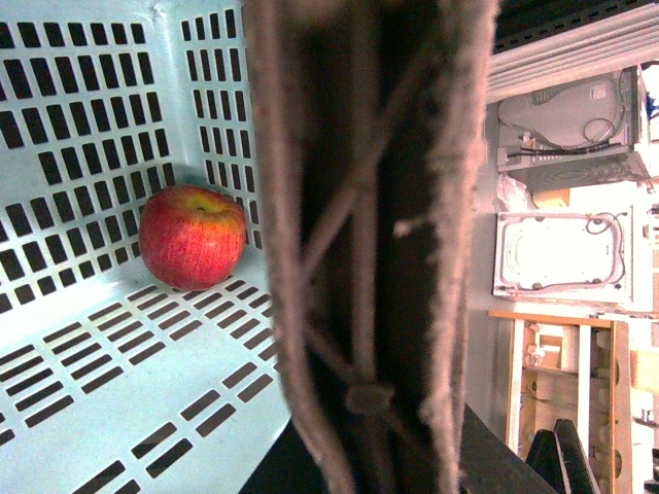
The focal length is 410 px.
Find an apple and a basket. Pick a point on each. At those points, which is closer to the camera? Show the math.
Apple: at (191, 226), depth ≈ 28.1 cm
Basket: at (140, 383), depth ≈ 24.8 cm
Comparison: 24.8 < 28.1
Closer to the camera: basket
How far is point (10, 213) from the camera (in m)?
0.255
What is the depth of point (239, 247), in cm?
31.0
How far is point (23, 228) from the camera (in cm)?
26.3
